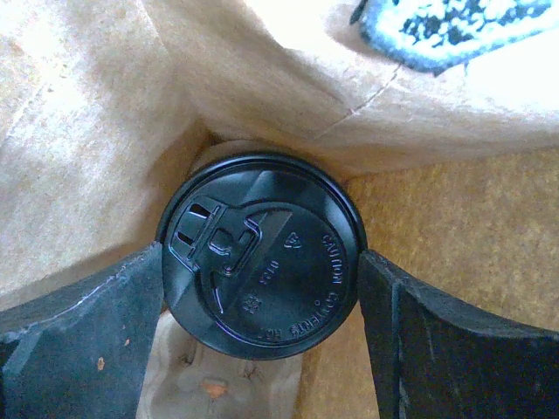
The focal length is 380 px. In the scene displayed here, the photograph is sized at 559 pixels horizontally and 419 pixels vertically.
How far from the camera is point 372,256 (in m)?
0.127

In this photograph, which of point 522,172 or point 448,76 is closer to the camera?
point 448,76

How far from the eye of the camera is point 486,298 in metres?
0.118

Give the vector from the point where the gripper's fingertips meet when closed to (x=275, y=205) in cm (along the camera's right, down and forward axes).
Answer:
(0.6, -1.9, -1.5)

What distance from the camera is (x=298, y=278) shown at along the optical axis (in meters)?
0.139

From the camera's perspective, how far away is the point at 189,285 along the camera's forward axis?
139mm

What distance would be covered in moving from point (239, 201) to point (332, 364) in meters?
0.149

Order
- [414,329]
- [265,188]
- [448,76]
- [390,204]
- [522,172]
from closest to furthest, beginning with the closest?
[448,76]
[414,329]
[522,172]
[265,188]
[390,204]

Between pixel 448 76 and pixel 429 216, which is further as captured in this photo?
pixel 429 216

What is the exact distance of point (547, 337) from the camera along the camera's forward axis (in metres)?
0.042

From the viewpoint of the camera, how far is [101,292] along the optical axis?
9.5 centimetres

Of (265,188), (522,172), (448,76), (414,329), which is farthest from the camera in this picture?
(265,188)

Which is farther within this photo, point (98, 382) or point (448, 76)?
point (98, 382)

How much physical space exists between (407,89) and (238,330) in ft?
0.355

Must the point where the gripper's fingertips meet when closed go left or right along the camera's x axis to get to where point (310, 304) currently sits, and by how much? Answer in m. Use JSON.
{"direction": "right", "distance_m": 0.019}

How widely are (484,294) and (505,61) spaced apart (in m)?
0.087

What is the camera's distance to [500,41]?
0.051 m

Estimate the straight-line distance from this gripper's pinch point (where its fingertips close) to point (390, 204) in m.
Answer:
0.070

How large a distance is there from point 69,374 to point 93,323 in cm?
1.3

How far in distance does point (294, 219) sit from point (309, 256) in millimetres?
15

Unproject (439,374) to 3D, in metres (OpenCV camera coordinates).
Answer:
(0.030, 0.031, 0.071)

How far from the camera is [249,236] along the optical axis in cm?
13.6

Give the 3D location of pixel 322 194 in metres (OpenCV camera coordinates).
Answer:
(0.015, -0.005, 0.132)

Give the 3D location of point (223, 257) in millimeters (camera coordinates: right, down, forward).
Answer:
(-21, 17, 138)

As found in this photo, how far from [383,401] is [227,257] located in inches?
2.71

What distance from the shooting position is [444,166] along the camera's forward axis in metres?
0.145

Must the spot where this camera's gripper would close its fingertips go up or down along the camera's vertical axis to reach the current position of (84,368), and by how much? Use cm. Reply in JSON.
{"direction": "down", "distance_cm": 2.0}
